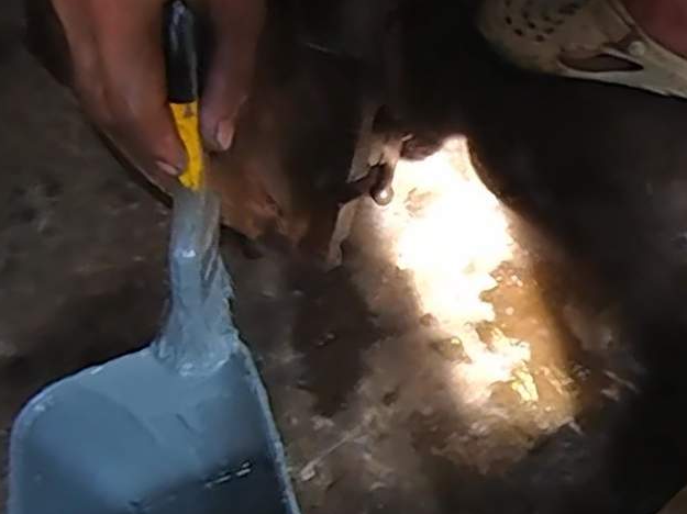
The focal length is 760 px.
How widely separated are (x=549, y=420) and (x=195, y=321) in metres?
0.269

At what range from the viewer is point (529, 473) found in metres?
0.502

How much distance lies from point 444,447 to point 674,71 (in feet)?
1.338

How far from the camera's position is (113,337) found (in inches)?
24.88

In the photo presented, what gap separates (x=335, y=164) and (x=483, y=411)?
0.203 meters

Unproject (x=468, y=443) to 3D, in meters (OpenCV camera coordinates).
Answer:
(0.088, 0.128, 0.525)

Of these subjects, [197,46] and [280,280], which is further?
[280,280]

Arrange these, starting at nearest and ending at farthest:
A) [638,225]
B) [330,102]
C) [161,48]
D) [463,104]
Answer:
[161,48]
[330,102]
[638,225]
[463,104]

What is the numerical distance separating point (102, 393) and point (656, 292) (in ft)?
1.332

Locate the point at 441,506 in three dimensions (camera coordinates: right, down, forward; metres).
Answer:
(0.066, 0.162, 0.501)

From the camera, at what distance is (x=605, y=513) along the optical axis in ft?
1.578

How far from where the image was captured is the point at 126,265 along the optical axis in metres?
0.671

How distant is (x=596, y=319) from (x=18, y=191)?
20.71 inches

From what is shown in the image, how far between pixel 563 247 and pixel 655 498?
0.211 meters

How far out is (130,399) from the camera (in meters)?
0.426

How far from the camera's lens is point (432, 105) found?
2.359 feet

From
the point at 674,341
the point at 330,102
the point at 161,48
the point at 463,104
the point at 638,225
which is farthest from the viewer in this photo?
the point at 463,104

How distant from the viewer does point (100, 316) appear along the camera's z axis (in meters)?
0.641

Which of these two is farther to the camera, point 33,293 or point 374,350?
point 33,293

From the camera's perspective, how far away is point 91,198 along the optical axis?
0.719 metres

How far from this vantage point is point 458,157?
68.9cm

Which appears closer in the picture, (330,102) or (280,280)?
(330,102)

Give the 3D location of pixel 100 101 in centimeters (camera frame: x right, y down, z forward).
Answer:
(-9.2, -6.1, 30.8)
